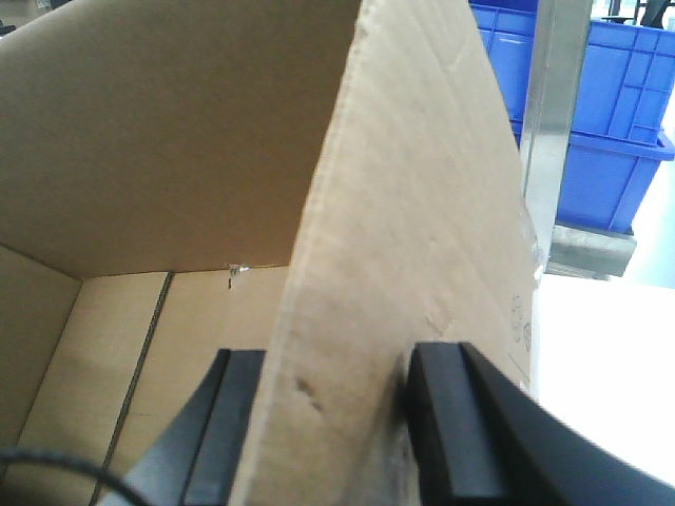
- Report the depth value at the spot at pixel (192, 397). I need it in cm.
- Depth: 8.9 centimeters.
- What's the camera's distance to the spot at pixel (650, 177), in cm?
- About 84.5 centimeters.
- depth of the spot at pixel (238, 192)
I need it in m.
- 0.303 meters.
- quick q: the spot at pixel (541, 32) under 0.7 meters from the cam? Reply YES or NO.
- YES
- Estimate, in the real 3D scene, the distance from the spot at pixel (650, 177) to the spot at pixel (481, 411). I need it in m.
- About 0.903 meters, straight-line.
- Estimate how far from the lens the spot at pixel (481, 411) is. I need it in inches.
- Around 3.4 inches.
